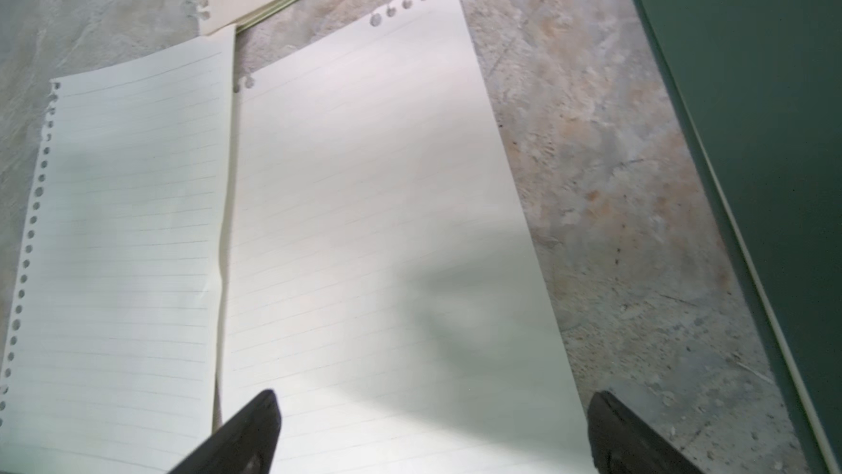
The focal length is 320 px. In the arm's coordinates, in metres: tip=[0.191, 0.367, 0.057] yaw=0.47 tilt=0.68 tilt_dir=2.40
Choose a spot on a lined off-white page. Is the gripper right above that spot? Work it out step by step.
Lined off-white page: at (108, 360)
Going straight down, the gripper lands at: (461, 369)
Gap right in the picture ≈ -0.218 m
Gap up in the picture ≈ -0.009 m (measured in the arm's xy plane; from this camera angle, the point appears above the landing spot)
Picture right, in the arm's axes = (cos(yaw), sin(yaw)) = (cos(0.47), sin(0.47)) = (0.892, 0.453)
Picture up, in the arm's axes = (-sin(yaw), cos(yaw)) = (-0.453, 0.892)
Move = gap right × picture right + gap up × picture up = -0.218 × (0.892, 0.453) + (-0.009) × (-0.453, 0.892) = (-0.190, -0.107) m
Target = tip + move = (0.191, 0.367) + (-0.190, -0.107) = (0.001, 0.260) m
Length of the move = √((-0.190)² + (-0.107)²) = 0.218 m
Lined up (within 0.02 m)? 0.218 ≥ 0.02, so no
